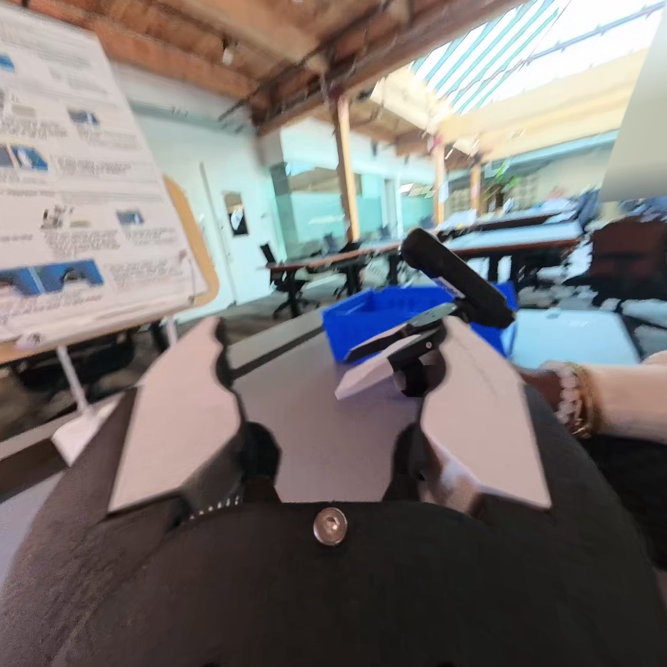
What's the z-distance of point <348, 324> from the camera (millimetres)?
Approximately 477 mm.
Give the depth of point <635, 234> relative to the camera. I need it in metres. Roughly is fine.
The depth is 1.49 m.
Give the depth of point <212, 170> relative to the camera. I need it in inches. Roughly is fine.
The depth is 188 in.
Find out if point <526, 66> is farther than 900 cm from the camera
no
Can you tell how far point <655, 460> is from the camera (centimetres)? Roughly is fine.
Its depth is about 23 cm.
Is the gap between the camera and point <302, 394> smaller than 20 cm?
no
